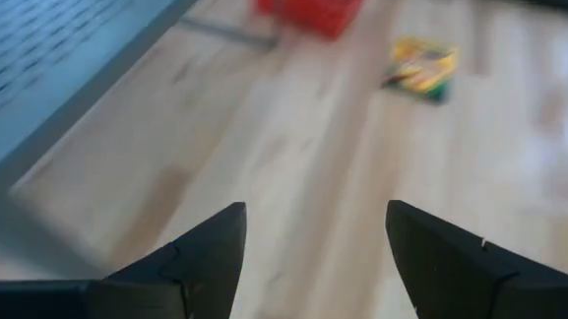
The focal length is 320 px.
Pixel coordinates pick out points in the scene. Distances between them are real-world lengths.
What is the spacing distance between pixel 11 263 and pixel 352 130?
0.308m

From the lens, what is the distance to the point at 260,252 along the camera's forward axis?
0.830 feet

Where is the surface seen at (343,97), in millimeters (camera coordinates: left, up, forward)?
(-66, 69, 355)

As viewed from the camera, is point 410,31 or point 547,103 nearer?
point 547,103

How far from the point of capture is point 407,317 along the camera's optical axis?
23.1cm

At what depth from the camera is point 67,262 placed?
0.241m

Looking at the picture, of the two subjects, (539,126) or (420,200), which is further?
(539,126)

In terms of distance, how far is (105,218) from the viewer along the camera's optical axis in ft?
0.862

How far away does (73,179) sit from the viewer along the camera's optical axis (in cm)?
28.1

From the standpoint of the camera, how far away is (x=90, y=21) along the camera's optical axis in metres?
0.158

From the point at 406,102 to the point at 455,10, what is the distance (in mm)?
236

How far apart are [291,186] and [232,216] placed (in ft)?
0.654

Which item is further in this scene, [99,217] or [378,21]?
[378,21]

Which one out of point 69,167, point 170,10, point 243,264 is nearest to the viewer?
point 170,10

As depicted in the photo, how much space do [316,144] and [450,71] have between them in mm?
202

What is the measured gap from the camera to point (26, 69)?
0.137 meters

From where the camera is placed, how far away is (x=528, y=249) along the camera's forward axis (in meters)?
0.265

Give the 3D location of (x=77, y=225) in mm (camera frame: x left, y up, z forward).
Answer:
(166, -53, 258)

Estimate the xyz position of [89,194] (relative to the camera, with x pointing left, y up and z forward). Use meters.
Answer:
(0.166, -0.030, 0.274)

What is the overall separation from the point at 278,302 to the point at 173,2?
207 mm

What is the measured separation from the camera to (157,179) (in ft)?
0.936

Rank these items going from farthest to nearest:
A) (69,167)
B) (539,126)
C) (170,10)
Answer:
(539,126)
(69,167)
(170,10)

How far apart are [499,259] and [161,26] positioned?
178mm
